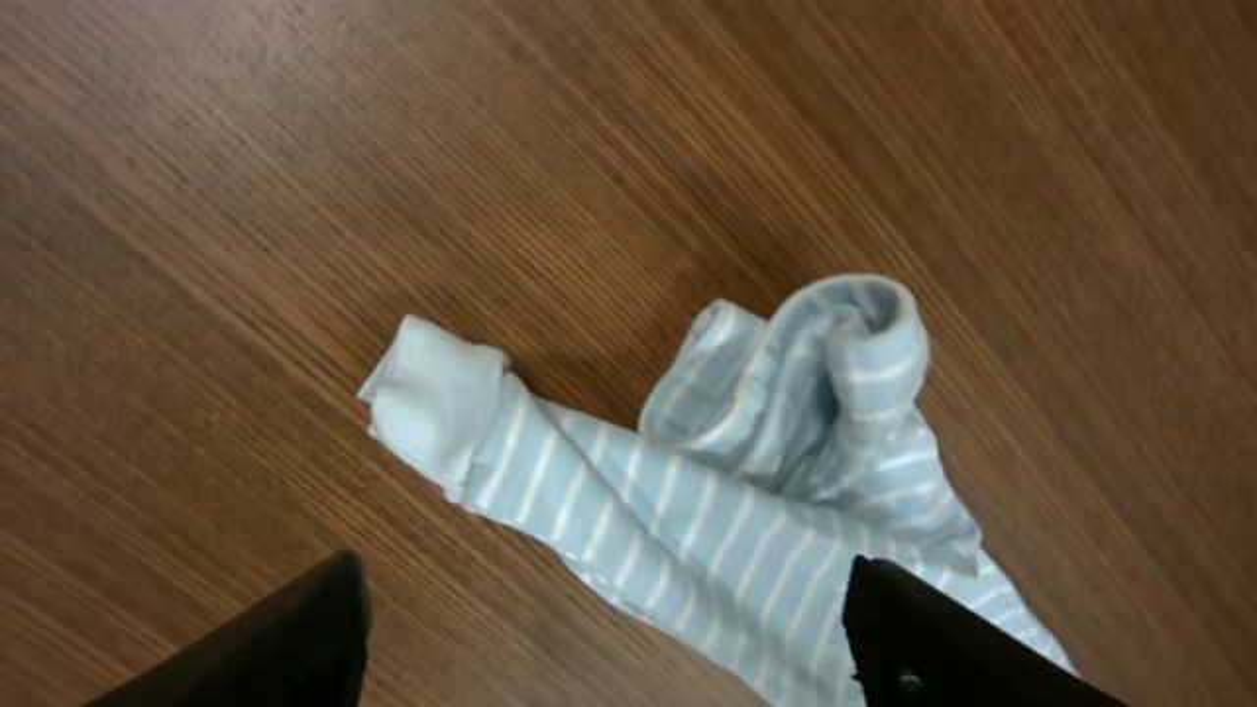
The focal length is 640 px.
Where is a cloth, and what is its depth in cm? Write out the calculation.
Position in the image: (710, 513)
Endpoints: (693, 324), (727, 668)
Size in pixels = √((727 - 693)² + (668 - 324)²) = 346 px
Physical size ≈ 10.3 cm
Depth = focal length · physical size / size in pixels = 640 · 10.3 / 346 = 19.1 cm
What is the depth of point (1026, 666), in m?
0.061
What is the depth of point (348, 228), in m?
0.169
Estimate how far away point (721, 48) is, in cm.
17.9
